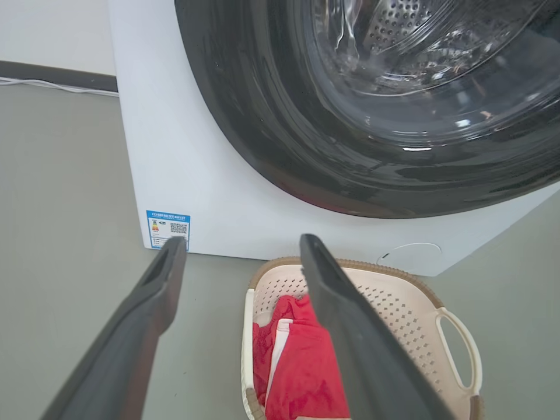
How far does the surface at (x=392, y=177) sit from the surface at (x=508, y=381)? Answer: 49 cm
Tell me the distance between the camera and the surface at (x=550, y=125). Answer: 33 cm
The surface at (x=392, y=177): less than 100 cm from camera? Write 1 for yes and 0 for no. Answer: 1
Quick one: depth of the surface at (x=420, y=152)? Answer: 38 cm
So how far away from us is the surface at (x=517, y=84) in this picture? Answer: 34 cm
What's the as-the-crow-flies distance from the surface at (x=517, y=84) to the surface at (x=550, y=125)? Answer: 6 cm
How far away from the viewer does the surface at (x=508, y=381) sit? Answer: 57 cm
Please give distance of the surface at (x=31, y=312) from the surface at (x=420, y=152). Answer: 66 cm
